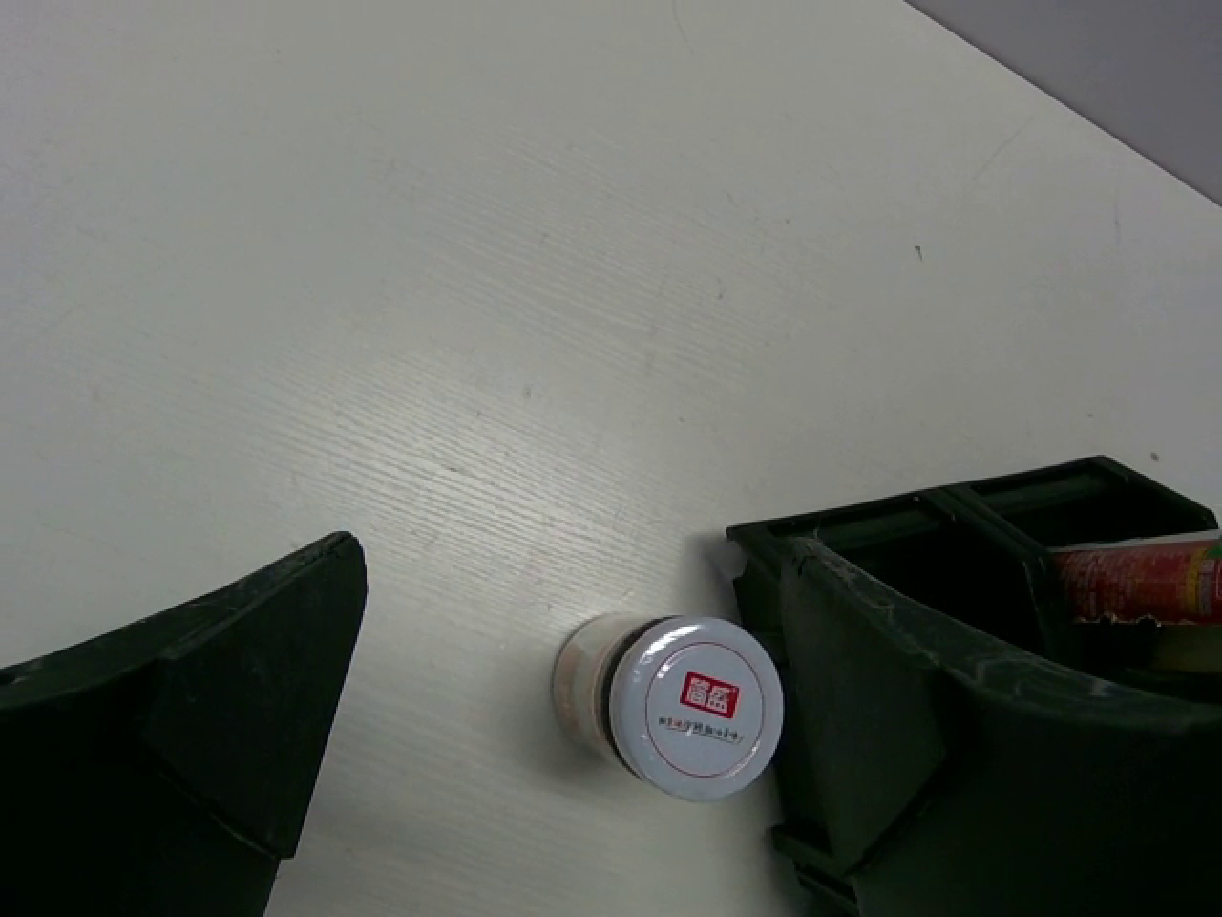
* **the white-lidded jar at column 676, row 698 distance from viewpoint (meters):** 0.25
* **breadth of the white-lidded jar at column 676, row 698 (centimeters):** 6
